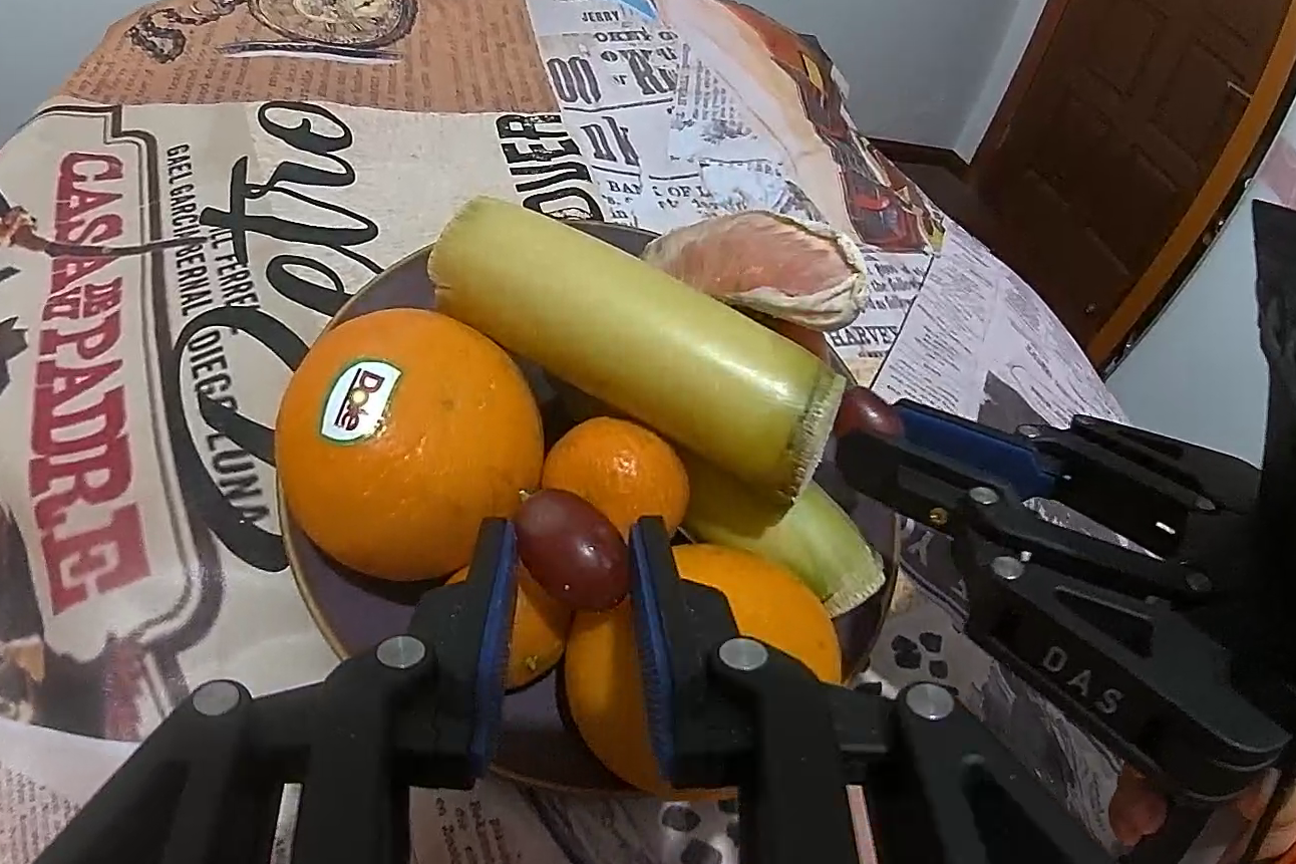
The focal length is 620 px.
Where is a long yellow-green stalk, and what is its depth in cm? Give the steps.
Position in the image: (607, 323)
Endpoints: (600, 399), (669, 276)
Size in pixels = sqrt((669 - 600)^2 + (399 - 276)^2) = 141 px
Real size ≈ 3.3 cm
Distance from the camera = focal length * real size / size in pixels = 620 * 3.3 / 141 = 14.5 cm
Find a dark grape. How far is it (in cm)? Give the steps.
Position in the image: (568, 545)
Endpoints: (523, 502), (621, 599)
Size in pixels = sqrt((621 - 523)^2 + (599 - 502)^2) = 138 px
Real size ≈ 2.7 cm
Distance from the camera = focal length * real size / size in pixels = 620 * 2.7 / 138 = 12.1 cm
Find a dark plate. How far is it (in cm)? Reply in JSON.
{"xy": [356, 612], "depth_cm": 13.6}
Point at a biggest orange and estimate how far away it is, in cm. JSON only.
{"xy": [406, 422], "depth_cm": 12.1}
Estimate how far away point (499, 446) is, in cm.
13.3
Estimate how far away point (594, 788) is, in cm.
12.1
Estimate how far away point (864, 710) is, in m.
0.067
